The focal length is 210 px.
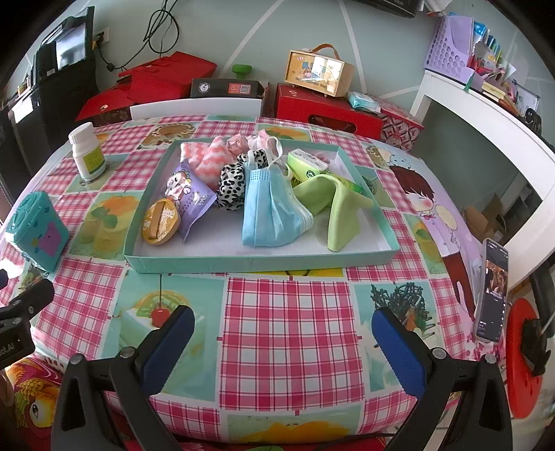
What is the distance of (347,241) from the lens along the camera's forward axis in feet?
0.800

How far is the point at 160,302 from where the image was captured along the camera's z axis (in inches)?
6.81

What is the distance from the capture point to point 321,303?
199 mm

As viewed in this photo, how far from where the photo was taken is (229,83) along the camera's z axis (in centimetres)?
43.0

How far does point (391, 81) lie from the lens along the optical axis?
1.925ft

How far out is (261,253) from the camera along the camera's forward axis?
22.0 cm

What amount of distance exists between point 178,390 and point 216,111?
589 millimetres

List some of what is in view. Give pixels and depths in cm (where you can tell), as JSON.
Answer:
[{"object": "shallow teal tray", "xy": [263, 264], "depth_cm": 19.7}, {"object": "teal plastic box", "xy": [34, 232]}, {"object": "purple snack pouch", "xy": [189, 197], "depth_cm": 21.0}, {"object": "green cloth", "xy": [336, 208], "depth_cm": 20.1}, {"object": "leopard-print scrunchie", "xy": [232, 187], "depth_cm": 20.7}, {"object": "blue face mask", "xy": [271, 211], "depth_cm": 21.3}]

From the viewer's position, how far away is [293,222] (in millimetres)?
222

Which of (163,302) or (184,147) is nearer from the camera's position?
(163,302)

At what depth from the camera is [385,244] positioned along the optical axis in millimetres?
240

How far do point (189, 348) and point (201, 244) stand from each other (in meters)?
0.108

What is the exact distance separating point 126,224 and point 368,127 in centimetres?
66.0

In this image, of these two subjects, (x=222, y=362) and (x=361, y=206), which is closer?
(x=222, y=362)

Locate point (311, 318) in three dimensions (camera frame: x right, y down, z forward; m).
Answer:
(0.028, 0.068, 0.187)

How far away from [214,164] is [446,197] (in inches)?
18.80

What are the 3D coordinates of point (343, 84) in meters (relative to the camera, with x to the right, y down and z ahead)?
(0.197, -0.510, 0.518)

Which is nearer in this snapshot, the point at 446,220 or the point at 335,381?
the point at 335,381
